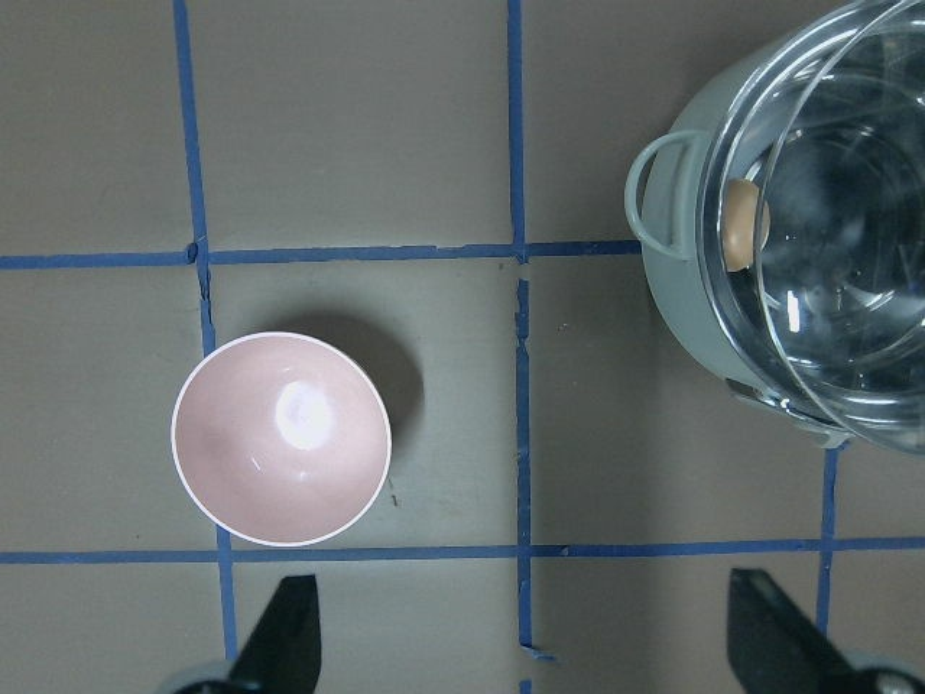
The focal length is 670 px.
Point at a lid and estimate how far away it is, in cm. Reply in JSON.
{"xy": [836, 275], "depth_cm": 46.6}
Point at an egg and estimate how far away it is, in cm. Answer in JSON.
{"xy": [740, 208], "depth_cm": 41.9}
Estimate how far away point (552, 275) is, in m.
0.50
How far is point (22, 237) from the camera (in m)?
0.50
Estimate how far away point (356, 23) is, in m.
0.48
